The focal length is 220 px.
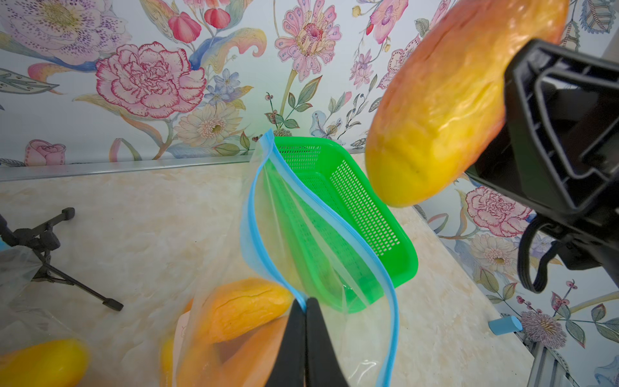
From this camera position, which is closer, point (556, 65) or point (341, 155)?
point (556, 65)

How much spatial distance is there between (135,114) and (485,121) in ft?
1.633

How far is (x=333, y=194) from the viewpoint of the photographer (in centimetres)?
60.4

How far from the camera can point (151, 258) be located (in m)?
0.346

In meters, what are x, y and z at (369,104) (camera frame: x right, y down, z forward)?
(0.208, -0.260, 0.714)

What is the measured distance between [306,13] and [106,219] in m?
0.487

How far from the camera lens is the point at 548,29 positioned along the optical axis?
3.42 inches

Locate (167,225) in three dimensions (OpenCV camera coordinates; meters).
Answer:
(-0.247, 0.062, 0.386)

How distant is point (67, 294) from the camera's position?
0.932ft

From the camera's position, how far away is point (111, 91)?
351 mm

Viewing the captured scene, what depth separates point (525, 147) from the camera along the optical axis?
0.101m

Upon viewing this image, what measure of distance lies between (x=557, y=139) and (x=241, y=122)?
51.1cm

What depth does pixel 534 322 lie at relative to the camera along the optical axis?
0.606 metres

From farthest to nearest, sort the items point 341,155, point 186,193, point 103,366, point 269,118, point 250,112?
point 341,155
point 269,118
point 250,112
point 186,193
point 103,366

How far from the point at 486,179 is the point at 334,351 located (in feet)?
0.465

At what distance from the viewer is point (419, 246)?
638 millimetres

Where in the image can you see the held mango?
[401, 173]

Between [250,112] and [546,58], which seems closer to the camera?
[546,58]
